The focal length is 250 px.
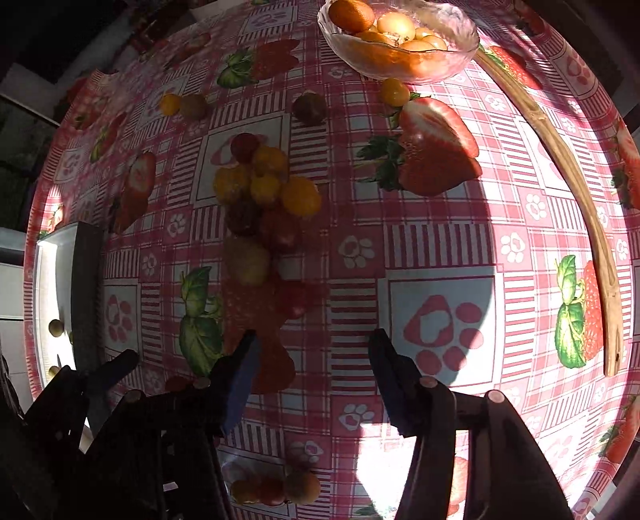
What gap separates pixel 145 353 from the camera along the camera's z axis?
0.504ft

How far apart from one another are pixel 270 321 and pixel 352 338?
46 mm

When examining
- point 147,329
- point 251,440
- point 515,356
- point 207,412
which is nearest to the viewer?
point 207,412

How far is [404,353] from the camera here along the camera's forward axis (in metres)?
0.12

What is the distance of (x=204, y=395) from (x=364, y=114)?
177 mm

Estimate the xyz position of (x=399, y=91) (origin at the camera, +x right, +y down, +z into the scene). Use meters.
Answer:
(0.054, -0.116, 0.119)

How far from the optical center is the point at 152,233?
6.42 inches

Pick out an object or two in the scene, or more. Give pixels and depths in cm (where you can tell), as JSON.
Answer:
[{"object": "greenish round fruit", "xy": [247, 260], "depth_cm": 12.0}, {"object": "long wooden stick", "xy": [587, 201]}]

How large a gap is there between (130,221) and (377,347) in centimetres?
21.9

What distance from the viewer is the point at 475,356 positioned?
109mm

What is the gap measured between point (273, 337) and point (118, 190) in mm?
222

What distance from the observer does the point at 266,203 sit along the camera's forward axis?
127 millimetres

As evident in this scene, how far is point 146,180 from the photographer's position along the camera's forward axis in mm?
173

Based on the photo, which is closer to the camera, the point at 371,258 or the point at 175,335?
the point at 371,258

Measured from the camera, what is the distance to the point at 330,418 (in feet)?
0.40

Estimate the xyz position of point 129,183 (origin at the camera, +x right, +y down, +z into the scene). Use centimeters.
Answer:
(-18.1, -8.8, 18.0)

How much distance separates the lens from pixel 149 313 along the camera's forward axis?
0.16 m

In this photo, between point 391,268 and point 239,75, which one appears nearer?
point 391,268
